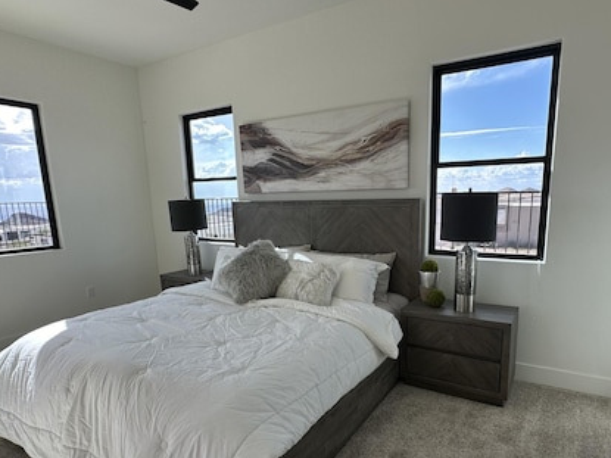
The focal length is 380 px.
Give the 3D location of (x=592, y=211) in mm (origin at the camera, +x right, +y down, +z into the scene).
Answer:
(1896, -111, 2330)

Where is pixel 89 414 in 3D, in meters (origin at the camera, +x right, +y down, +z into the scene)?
(-0.96, 0.84, 1.71)

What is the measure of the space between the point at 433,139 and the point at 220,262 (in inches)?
81.7

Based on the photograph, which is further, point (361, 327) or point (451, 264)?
point (451, 264)

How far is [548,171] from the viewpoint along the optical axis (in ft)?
8.28

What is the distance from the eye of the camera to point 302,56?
3557mm

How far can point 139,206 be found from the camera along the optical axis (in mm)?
4929

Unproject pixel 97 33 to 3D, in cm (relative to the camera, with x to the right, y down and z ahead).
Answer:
(-190, -178, 397)

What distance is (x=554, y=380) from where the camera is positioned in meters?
2.49

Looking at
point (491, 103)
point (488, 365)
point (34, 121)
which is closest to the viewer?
point (488, 365)

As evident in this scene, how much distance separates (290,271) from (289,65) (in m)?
1.97

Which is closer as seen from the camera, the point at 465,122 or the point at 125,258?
the point at 465,122

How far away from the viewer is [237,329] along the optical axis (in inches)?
88.0

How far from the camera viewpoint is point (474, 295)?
8.51 feet

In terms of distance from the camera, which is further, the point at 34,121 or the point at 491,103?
the point at 34,121

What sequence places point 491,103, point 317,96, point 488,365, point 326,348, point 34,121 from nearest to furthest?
point 326,348
point 488,365
point 491,103
point 317,96
point 34,121

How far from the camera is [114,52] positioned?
4.45m

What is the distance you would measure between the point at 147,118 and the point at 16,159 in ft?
4.61

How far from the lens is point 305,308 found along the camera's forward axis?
2.48m

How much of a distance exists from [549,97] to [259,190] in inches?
102

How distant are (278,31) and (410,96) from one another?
4.77ft

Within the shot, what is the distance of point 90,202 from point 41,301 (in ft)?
3.74

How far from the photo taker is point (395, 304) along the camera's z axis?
280 centimetres
